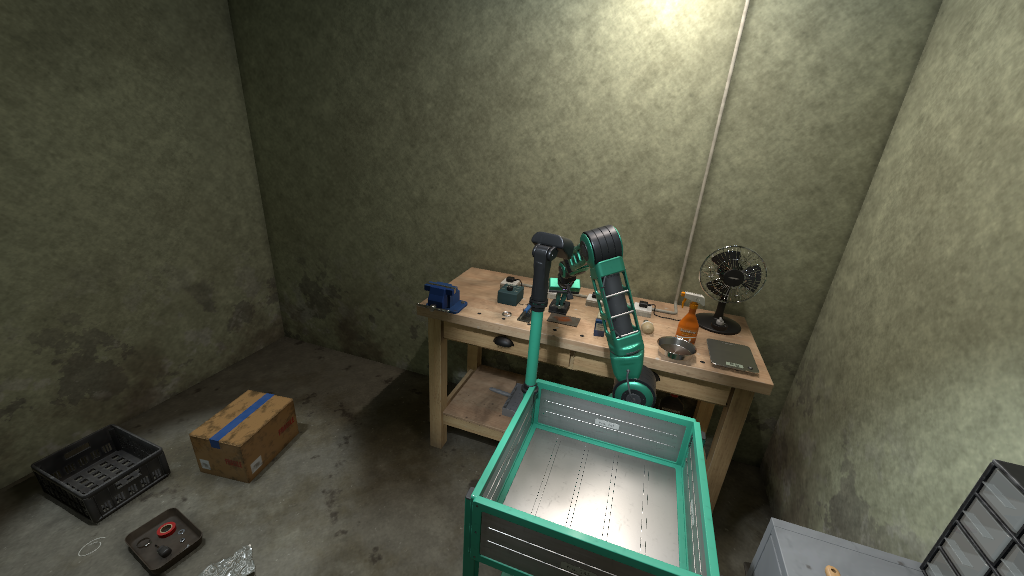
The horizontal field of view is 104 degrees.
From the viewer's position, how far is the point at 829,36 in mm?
1566

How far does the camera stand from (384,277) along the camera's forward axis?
2.701 meters

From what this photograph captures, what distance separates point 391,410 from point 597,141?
196.2 cm

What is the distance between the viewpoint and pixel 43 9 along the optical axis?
1.711 metres

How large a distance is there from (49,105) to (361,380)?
6.624 feet

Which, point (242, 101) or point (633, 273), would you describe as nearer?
point (633, 273)

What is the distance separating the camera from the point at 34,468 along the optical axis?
5.810ft

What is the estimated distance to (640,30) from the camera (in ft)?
5.780

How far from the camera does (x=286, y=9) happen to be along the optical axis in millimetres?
2280

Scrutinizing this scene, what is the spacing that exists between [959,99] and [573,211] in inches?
54.82

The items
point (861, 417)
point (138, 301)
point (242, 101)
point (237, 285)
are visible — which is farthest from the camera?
point (237, 285)

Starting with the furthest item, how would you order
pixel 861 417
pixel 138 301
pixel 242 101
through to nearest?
1. pixel 242 101
2. pixel 138 301
3. pixel 861 417

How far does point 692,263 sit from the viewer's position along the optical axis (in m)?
2.019

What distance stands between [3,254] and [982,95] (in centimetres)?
361.1

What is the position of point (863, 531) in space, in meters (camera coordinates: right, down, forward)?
(1.145, 0.793, 1.315)

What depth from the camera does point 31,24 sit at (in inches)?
66.42

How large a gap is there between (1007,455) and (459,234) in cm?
217.7

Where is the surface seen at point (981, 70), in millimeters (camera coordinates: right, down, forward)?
(1385, -642, 1190)

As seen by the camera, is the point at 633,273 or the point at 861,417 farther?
the point at 633,273

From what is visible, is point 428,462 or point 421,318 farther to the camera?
point 421,318

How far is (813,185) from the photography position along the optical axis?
1.745 m

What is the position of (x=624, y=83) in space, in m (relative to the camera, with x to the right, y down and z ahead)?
(0.516, -0.938, 1.851)

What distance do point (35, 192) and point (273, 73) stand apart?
4.217 feet
